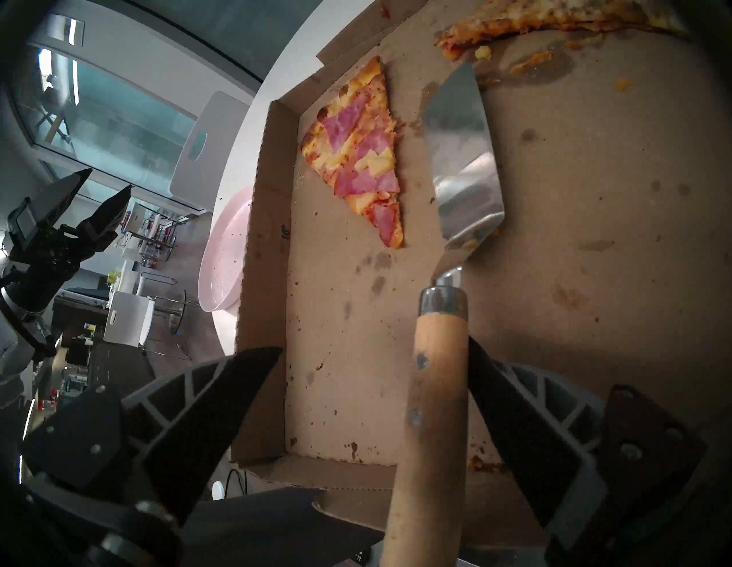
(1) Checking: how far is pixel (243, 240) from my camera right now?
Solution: It's 39.1cm away.
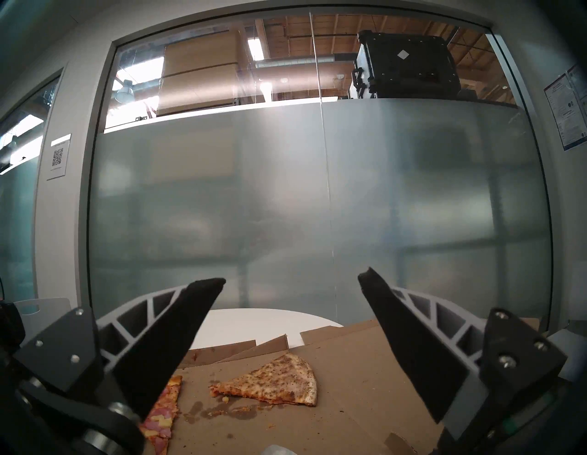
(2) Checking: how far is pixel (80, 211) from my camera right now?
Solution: It's 109.5cm away.
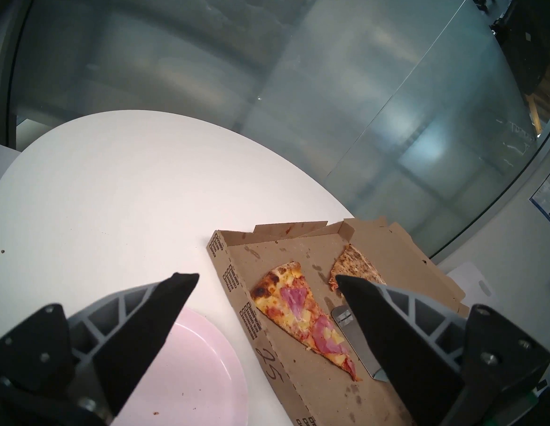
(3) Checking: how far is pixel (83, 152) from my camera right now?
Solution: It's 34.2cm away.
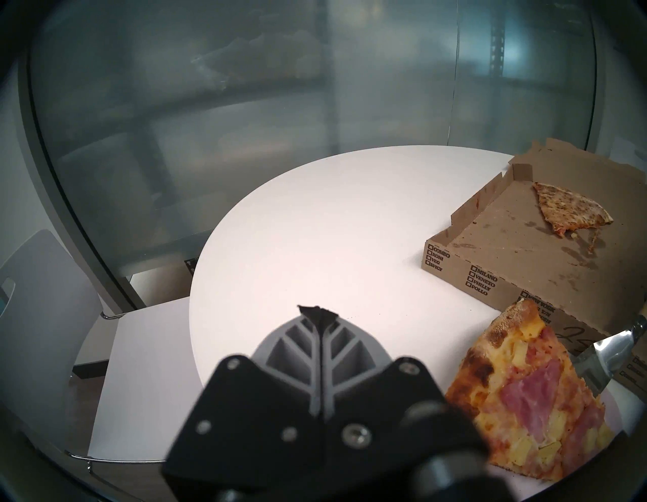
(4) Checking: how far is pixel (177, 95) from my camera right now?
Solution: It's 60.4cm away.
